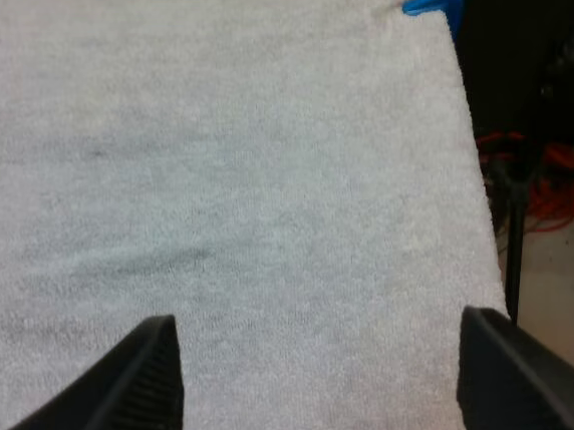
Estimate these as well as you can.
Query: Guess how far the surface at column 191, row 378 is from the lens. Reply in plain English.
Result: I'd estimate 15.2 in.
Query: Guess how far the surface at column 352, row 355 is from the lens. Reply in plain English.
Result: I'd estimate 15.5 in.
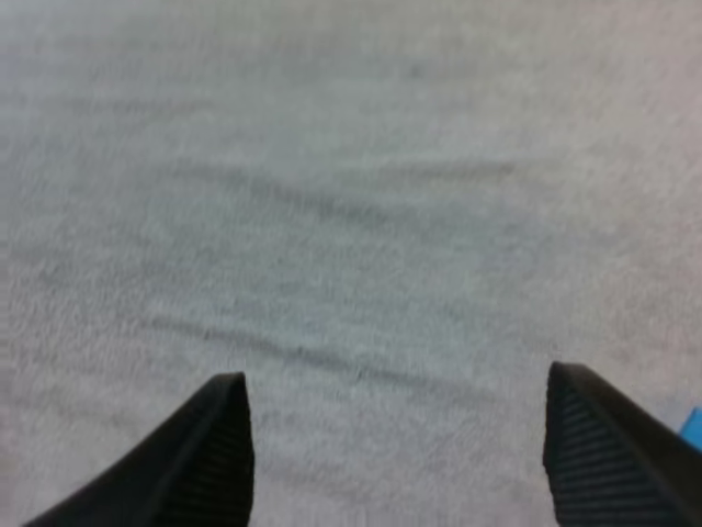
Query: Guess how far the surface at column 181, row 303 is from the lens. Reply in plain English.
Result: I'd estimate 17.7 in.
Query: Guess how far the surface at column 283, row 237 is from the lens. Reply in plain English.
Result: I'd estimate 18.3 in.
